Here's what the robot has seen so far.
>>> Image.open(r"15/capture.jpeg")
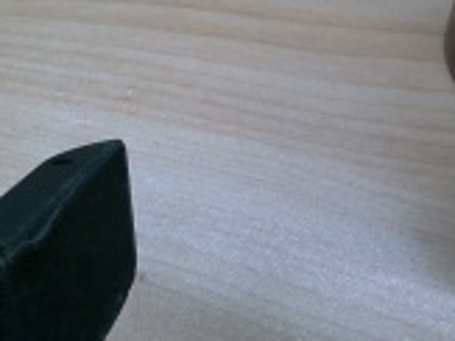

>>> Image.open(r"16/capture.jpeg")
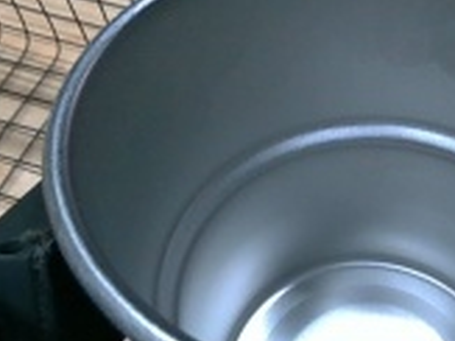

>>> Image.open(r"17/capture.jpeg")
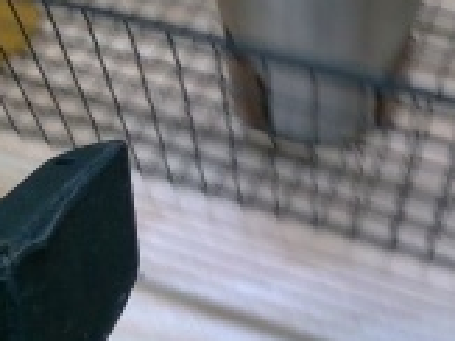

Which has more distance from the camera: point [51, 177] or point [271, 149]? point [271, 149]
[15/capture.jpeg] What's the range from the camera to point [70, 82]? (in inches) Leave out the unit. 6.5
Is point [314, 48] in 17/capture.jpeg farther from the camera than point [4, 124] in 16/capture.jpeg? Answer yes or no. No.
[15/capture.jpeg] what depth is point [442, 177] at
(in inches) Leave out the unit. 5.4
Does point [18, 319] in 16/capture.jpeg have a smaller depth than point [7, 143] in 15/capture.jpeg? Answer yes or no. Yes.
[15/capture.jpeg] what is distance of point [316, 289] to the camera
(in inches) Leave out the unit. 5.0
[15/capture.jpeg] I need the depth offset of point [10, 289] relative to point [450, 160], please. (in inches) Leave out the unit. -2.9
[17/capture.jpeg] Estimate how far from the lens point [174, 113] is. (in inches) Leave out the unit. 9.7
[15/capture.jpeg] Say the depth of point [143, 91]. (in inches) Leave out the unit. 6.3
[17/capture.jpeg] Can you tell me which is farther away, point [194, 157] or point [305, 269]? point [194, 157]
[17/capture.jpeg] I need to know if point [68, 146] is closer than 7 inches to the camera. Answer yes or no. No.
